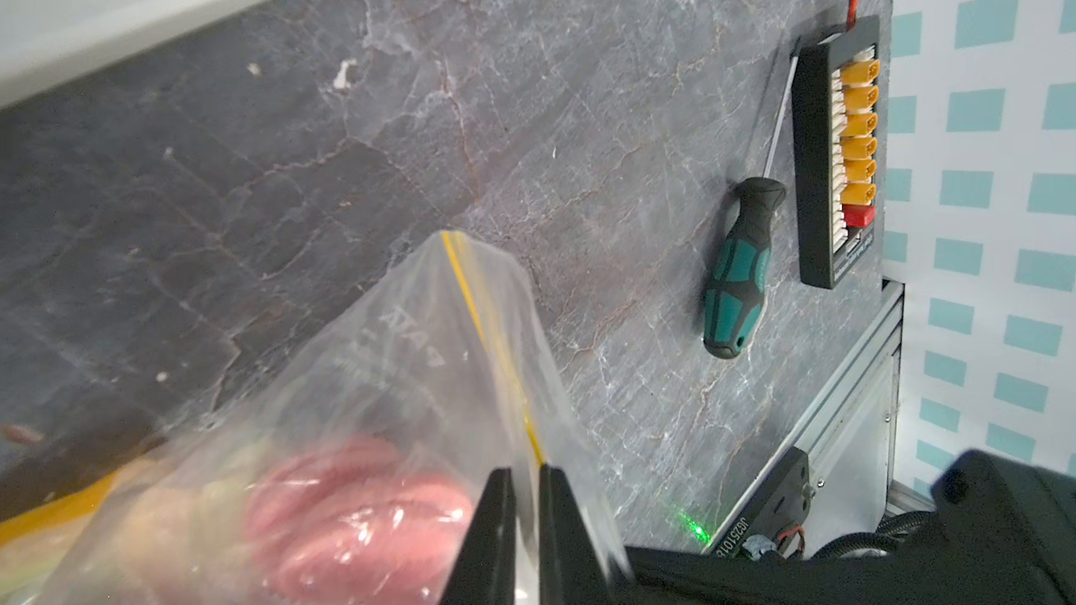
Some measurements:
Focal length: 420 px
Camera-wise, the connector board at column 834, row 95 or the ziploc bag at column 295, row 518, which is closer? The ziploc bag
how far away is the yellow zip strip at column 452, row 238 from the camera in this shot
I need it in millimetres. ~133 millimetres
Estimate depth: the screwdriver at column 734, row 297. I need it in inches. ~8.0 inches
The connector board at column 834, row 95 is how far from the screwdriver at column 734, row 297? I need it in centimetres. ~12.6 centimetres
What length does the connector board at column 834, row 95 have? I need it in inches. ~5.6 inches
